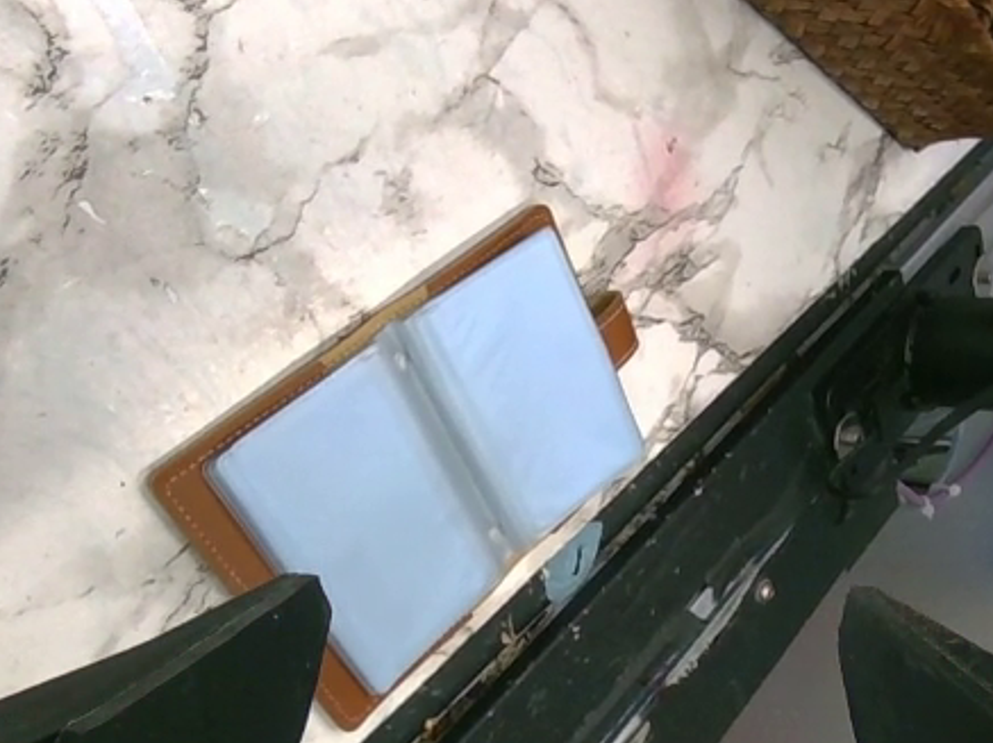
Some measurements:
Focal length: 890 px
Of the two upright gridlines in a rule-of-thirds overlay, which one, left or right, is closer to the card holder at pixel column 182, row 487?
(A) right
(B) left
(B) left
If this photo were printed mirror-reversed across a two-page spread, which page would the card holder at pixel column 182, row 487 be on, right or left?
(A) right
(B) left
(A) right
